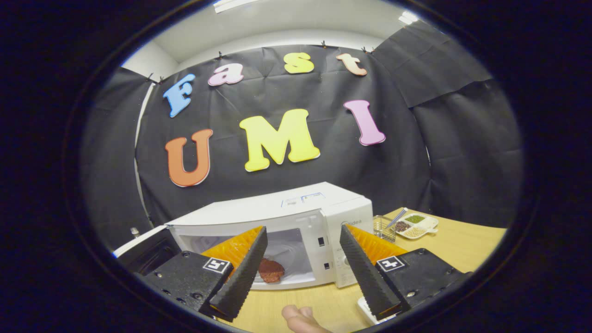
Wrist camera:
**Question:** I need the actual distance from the spot at pixel (240, 63) to the spot at pixel (292, 241), not the on-screen one. Answer in cm. Number only.
**Answer:** 116.2

**Question:** Please report the distance between the lens and the spot at pixel (292, 241). Answer in cm. Number only.
**Answer:** 43.5

**Question:** Find the distance between the spot at pixel (337, 144) and the camera. Answer in cm. Number only.
**Answer:** 71.6

**Question:** Give me the range from the camera to the spot at pixel (223, 148). Answer in cm. Number only.
**Answer:** 65.1

**Question:** So which is further, the spot at pixel (275, 189) or the spot at pixel (384, 245)?
**Answer:** spot at pixel (275, 189)

**Question:** Please tell me the depth of the spot at pixel (389, 113) as seen from the camera. Answer in cm. Number only.
**Answer:** 74.1

